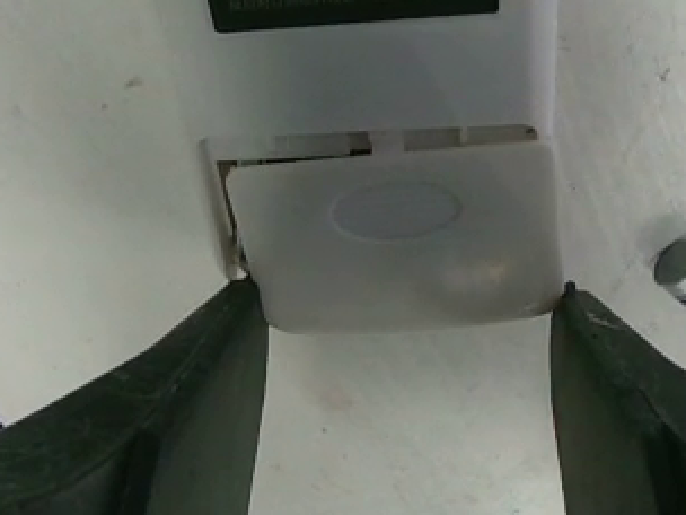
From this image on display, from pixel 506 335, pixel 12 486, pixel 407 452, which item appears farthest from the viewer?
pixel 407 452

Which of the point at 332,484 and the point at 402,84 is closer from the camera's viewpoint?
the point at 402,84

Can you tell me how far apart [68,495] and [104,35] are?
90mm

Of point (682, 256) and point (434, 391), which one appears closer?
point (682, 256)

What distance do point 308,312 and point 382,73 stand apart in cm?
4.5

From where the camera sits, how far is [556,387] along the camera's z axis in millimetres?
129

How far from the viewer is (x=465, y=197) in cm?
13.1

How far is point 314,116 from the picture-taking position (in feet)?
0.408

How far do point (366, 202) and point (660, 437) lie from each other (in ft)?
0.207

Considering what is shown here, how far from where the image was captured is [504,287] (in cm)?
13.9

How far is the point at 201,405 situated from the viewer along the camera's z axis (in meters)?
0.099

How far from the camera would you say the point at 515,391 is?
18.2 centimetres

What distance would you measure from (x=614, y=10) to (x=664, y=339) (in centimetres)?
7.1

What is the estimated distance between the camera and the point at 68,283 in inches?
6.69

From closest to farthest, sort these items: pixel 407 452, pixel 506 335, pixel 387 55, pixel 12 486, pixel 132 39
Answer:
pixel 12 486 → pixel 387 55 → pixel 132 39 → pixel 506 335 → pixel 407 452

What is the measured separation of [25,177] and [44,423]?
0.248 feet

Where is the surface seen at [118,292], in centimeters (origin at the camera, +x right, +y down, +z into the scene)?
(-4.1, 0.6, 17.1)

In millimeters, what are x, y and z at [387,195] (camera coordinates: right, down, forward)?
(7, -9, 132)

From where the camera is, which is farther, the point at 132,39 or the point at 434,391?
the point at 434,391

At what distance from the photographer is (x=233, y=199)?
135mm

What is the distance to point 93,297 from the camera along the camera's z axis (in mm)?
172

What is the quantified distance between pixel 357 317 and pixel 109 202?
4.8cm

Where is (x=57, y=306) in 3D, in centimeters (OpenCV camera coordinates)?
(-5.3, 0.9, 17.4)
